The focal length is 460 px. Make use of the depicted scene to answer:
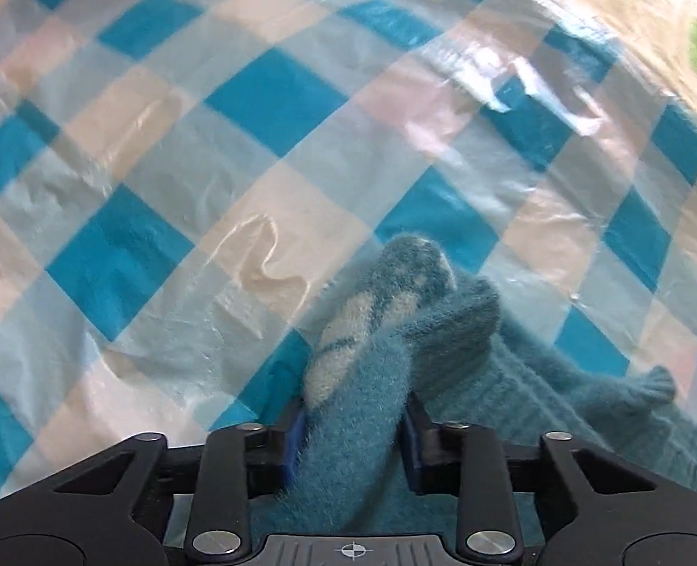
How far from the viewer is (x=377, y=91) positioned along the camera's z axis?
0.23 metres

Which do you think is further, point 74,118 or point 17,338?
point 74,118

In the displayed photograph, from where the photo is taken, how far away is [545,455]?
0.08 meters

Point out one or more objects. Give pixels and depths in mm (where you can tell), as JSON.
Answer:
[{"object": "teal garment", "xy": [355, 399]}, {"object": "glossy blue-and-white checked plastic sheet", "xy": [229, 111], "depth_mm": 213}]

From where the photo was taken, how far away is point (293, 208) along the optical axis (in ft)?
0.66

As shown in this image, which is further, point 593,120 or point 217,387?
point 593,120

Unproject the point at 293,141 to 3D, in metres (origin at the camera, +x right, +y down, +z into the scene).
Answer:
(-0.026, -0.067, 0.212)

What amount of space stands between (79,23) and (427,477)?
0.31m

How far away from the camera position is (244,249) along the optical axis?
192 millimetres

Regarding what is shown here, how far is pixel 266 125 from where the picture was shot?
0.698ft

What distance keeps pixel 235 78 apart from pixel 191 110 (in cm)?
2.9

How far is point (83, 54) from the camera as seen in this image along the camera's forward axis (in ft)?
0.72

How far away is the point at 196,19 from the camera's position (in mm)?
234

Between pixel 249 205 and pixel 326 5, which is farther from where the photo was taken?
pixel 326 5

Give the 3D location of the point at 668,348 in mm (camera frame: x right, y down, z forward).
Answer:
(196, 40, 236)

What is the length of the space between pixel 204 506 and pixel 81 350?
0.449 ft

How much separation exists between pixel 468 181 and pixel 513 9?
7.03 inches

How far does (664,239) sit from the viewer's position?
0.27 metres
